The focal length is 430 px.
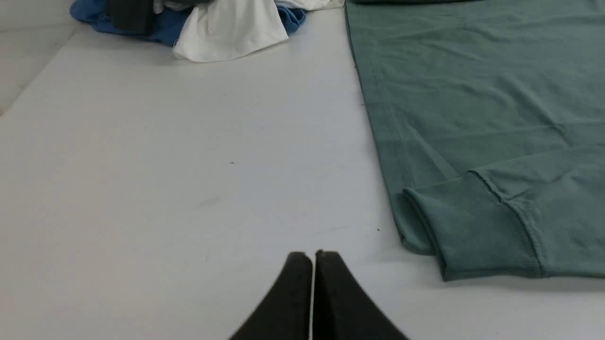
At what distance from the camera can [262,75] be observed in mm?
487

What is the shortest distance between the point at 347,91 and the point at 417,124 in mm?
90

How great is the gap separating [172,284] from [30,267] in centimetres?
10.7

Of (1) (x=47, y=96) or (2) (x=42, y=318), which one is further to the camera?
(1) (x=47, y=96)

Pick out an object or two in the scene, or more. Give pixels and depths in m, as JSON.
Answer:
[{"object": "cuff", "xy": [472, 231], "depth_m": 0.275}]

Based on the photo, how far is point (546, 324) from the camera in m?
0.233

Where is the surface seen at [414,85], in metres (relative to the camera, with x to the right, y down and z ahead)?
(0.112, -0.092, 0.436)

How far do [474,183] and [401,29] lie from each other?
299 millimetres

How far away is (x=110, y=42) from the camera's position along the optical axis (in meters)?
0.606

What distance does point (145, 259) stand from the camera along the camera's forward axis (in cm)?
29.5

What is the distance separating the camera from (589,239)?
270 mm

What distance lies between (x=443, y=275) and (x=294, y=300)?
19.8 centimetres

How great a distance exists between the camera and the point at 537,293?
248 mm

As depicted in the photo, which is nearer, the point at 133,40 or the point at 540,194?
the point at 540,194

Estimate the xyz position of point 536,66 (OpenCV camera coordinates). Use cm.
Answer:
(23.7, -11.1, 43.9)

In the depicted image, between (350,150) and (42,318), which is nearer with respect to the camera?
(42,318)

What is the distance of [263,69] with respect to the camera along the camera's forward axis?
0.497m

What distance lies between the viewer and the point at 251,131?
402 millimetres
